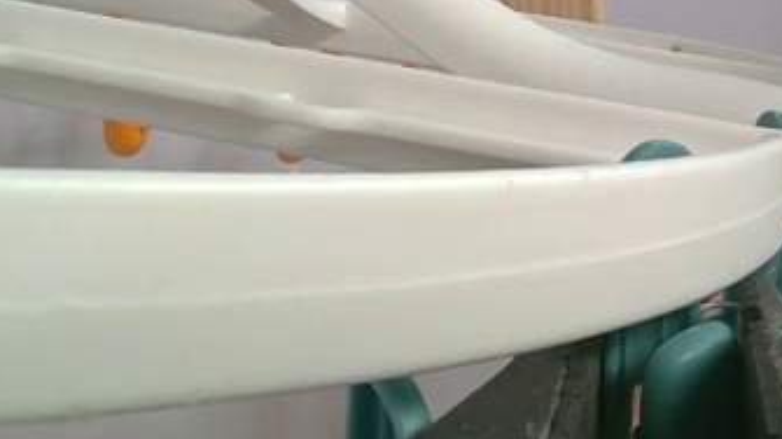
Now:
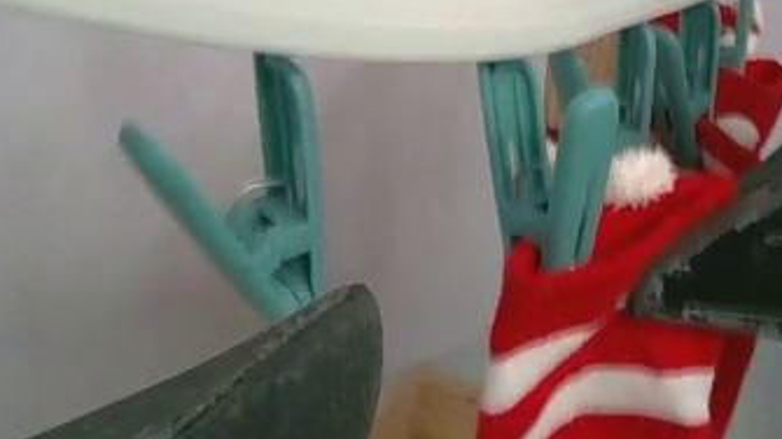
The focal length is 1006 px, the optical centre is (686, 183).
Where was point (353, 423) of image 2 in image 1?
on the gripper
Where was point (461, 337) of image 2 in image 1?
out of view
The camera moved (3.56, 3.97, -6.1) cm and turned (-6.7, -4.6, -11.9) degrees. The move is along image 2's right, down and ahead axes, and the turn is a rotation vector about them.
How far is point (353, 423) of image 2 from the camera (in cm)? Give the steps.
Match in image 1: it moves with the camera, so can't triangulate
Estimated depth ≈ 13.6 cm
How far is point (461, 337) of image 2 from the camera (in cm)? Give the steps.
Match in image 1: out of view, so can't triangulate
Estimated depth ≈ 82.6 cm
